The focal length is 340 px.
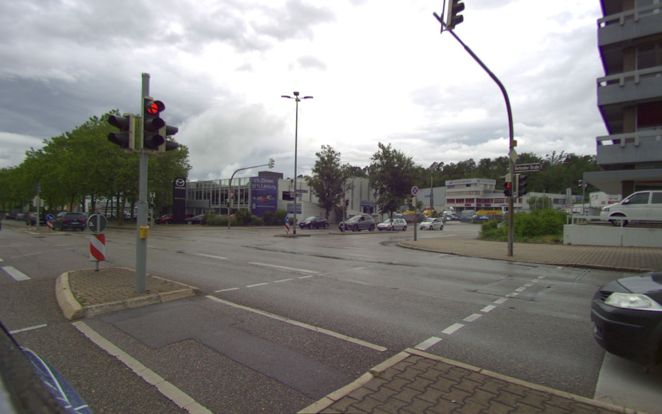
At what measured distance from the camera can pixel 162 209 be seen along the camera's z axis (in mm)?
60653

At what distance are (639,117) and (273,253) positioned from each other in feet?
82.7

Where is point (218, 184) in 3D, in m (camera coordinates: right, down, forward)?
(-16.71, -3.25, 53.53)

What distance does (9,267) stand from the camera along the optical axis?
9279 millimetres

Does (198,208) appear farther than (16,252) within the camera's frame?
Yes

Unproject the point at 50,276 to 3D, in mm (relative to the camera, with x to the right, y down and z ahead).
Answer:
(-6188, 1538, 7741)

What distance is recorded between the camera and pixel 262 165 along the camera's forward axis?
3317 cm

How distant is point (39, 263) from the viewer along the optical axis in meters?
9.98

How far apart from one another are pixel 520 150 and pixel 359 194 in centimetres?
4772

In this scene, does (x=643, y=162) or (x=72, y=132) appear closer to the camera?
(x=643, y=162)

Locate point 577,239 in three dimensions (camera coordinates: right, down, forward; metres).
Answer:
(12.02, 1.59, 16.44)

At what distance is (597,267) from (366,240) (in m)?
12.7

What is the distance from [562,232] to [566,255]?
7850 millimetres

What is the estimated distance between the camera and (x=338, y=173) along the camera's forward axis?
49219mm

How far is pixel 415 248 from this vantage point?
16.9 m

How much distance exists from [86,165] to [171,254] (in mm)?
33841

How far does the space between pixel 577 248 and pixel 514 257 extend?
413 cm

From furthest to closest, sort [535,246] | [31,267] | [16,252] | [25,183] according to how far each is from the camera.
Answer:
[25,183]
[535,246]
[16,252]
[31,267]

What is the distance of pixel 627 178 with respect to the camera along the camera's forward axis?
2269 centimetres

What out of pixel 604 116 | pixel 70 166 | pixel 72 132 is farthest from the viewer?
pixel 72 132

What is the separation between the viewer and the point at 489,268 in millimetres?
9661

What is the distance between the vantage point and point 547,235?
18.9 metres

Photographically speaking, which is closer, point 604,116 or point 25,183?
point 604,116
